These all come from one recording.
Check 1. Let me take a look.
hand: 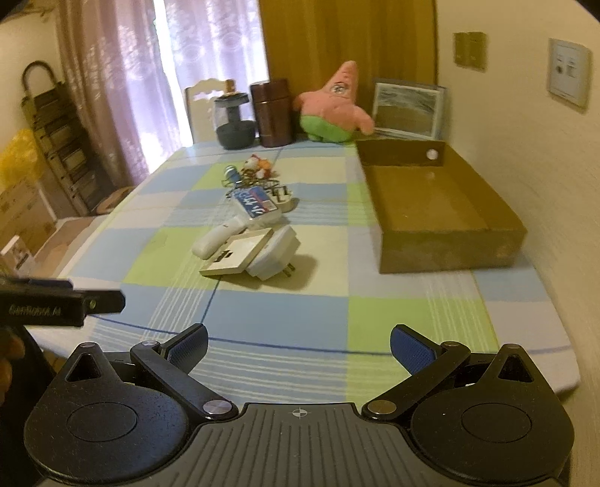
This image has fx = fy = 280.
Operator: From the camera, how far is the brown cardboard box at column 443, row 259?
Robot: 32.3 cm.
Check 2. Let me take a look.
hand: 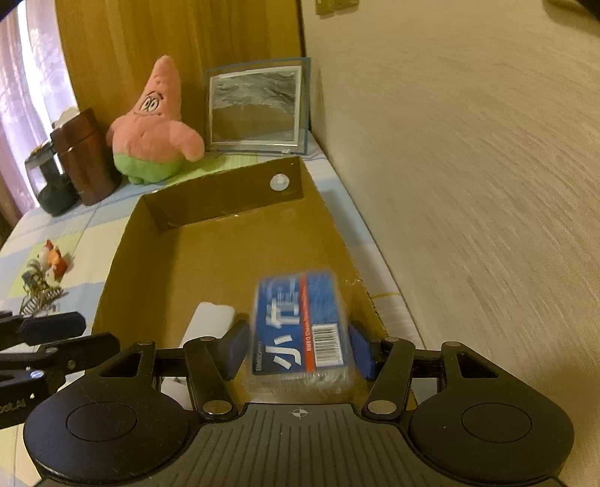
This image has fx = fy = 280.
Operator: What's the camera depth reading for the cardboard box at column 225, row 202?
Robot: 35.4 cm.
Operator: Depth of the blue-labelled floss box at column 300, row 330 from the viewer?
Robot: 12.4 cm.
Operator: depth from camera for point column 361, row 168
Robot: 31.8 cm.
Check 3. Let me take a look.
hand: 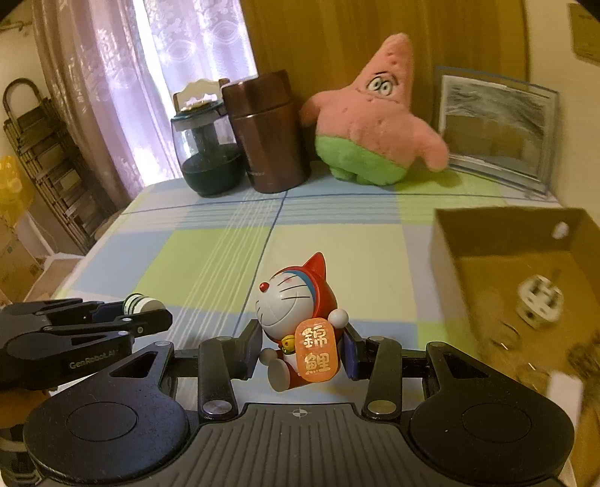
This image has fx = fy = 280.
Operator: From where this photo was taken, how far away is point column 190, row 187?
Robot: 49.1 cm.
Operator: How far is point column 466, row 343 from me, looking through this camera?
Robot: 15.4 cm.
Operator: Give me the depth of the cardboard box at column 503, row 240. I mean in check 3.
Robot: 24.3 cm.
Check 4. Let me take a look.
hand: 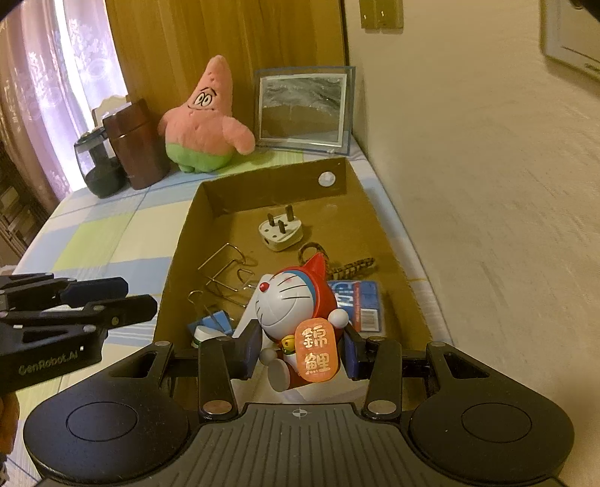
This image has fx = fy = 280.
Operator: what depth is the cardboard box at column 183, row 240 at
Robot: 29.7 cm.
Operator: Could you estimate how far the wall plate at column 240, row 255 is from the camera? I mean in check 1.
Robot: 36.9 cm.
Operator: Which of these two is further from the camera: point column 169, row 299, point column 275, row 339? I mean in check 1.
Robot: Point column 169, row 299.
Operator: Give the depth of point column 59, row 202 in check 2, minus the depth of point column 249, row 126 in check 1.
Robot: -30.0 cm.
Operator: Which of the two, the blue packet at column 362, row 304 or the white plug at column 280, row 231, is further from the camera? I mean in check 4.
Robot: The white plug.
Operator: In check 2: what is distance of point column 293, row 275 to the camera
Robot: 14.5 cm.
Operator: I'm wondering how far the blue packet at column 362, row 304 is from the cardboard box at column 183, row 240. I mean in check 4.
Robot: 20.3 cm.
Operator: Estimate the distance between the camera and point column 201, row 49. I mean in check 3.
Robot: 102.7 cm.
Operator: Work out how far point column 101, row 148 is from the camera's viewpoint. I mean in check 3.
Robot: 146.5 cm.
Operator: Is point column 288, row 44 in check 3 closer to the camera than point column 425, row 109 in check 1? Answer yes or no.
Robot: Yes.
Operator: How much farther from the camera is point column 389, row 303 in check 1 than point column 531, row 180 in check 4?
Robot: 19.6 cm.
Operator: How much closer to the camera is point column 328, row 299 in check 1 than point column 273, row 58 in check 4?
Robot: 14.9 cm.
